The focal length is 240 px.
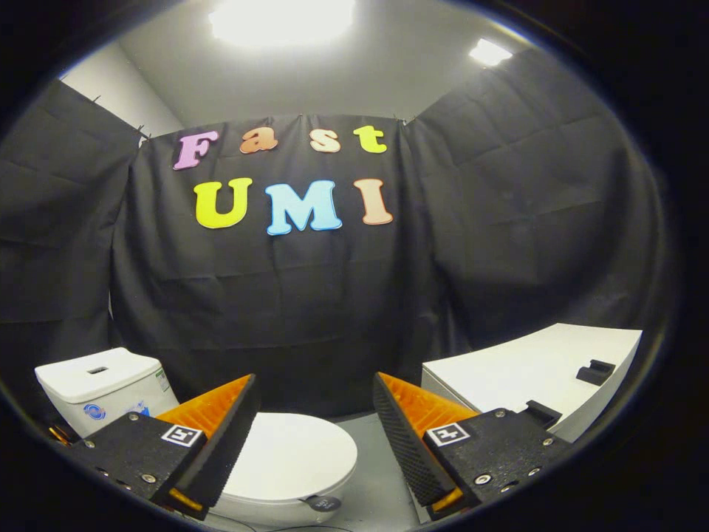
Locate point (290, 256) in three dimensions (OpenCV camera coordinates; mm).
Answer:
(-290, -54, 1078)

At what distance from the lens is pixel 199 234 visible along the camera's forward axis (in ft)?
3.233

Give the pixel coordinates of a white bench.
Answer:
[523,369]

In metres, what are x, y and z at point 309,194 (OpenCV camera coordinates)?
(-0.214, -0.412, 1.151)

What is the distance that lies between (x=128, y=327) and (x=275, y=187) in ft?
3.748

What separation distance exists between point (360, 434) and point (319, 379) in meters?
0.378

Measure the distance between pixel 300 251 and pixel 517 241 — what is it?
0.966 meters

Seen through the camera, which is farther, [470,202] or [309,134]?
[309,134]

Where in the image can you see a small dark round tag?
(323, 504)

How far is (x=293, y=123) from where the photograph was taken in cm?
122.0

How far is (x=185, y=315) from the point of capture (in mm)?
909

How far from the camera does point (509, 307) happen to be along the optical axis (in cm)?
85.6

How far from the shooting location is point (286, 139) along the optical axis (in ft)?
3.906

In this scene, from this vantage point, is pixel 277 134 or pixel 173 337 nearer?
pixel 173 337

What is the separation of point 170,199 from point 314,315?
1.032 metres

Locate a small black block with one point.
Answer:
(595, 371)

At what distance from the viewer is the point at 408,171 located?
1.268 meters

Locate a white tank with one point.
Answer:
(98, 384)

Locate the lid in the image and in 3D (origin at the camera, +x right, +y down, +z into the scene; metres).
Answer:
[294,454], at (-0.096, 0.415, 0.315)

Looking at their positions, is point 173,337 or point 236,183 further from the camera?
point 236,183

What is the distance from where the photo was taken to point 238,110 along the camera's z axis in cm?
169.3

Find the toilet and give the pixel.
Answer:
(279, 502)

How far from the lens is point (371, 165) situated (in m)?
1.284
